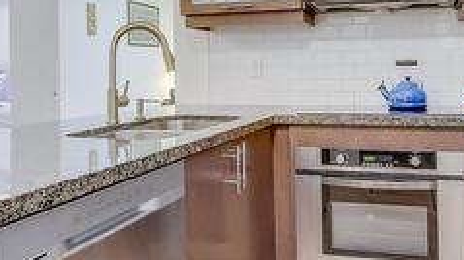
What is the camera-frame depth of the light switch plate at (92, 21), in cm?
528.5
